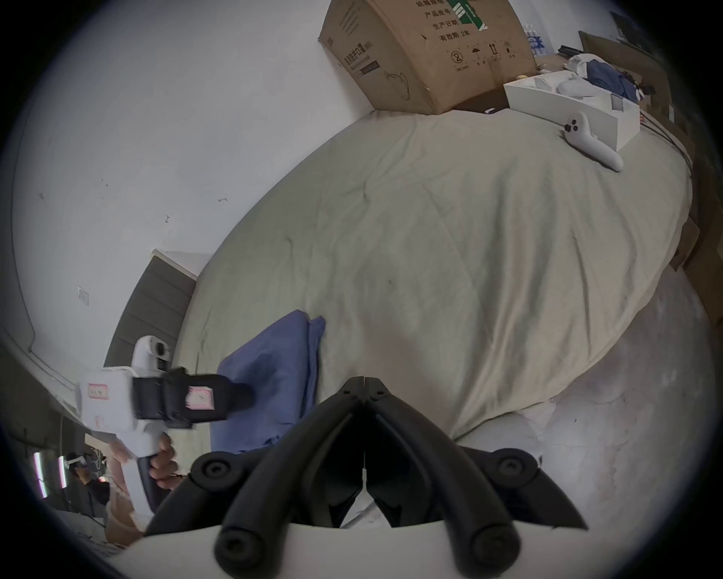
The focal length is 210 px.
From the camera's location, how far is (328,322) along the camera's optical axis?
0.271 m

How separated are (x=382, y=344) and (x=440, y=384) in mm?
72

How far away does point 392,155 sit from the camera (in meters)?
0.415

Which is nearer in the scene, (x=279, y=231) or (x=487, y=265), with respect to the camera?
(x=487, y=265)

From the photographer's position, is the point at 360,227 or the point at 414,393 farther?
the point at 360,227

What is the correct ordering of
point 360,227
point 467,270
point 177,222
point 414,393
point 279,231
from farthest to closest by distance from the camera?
point 177,222, point 279,231, point 360,227, point 467,270, point 414,393

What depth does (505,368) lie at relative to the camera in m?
0.139

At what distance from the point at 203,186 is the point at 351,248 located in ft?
3.645

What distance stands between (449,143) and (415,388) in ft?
1.385

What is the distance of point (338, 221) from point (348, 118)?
866 mm

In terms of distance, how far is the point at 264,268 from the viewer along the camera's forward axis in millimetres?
477

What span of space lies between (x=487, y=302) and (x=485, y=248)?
0.063m

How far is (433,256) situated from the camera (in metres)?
0.233

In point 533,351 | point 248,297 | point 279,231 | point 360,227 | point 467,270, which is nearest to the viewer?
point 533,351

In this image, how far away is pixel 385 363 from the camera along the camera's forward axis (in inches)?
7.92

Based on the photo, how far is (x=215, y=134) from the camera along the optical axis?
0.704 m

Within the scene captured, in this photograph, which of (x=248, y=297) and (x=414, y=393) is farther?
(x=248, y=297)

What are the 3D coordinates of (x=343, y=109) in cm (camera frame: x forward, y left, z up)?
(81.2, 8.7, 89.0)

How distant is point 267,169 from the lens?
3.049 feet

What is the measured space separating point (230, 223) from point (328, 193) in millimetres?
906

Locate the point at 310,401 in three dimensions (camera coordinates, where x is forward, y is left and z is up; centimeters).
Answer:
(22.2, 5.9, -12.8)

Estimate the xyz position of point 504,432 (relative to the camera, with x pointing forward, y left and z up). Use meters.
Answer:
(0.116, -0.110, -0.110)

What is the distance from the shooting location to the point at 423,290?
21.9 centimetres
